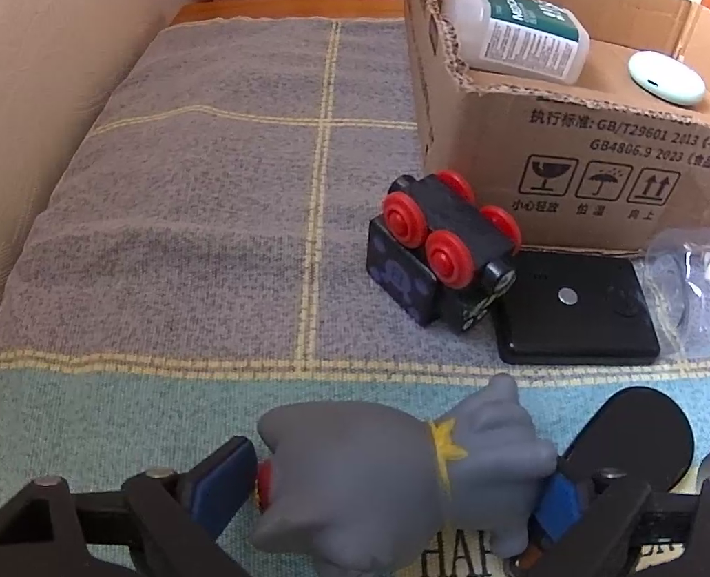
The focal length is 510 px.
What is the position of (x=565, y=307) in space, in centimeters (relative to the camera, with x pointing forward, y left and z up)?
(18.5, -8.0, -0.6)

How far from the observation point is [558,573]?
0.06 metres

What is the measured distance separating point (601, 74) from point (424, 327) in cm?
24.6

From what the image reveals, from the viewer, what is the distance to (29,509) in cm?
7.5

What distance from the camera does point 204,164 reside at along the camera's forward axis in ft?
0.77

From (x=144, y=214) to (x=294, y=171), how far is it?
7.2 cm

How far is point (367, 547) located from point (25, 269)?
18.6 cm

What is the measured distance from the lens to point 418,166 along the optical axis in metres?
0.25

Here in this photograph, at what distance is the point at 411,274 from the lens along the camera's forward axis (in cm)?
17.4

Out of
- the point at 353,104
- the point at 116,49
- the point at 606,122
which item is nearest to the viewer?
the point at 606,122

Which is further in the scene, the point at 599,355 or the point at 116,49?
the point at 116,49

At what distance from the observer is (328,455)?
116mm

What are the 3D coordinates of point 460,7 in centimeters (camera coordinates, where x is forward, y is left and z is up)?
(24.9, -5.5, 15.6)

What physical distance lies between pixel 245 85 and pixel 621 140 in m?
0.21

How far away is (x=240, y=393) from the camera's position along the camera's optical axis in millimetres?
169

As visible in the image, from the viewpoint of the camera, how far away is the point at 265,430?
13.1cm

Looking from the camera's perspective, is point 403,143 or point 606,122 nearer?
point 606,122

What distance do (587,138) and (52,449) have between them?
216 millimetres

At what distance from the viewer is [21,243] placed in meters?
0.22

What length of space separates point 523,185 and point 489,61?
0.415 feet

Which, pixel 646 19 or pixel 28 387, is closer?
pixel 28 387

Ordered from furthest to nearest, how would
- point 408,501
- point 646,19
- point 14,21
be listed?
point 646,19
point 14,21
point 408,501

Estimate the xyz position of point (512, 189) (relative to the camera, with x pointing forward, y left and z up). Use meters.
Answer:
(0.183, -0.058, 0.037)
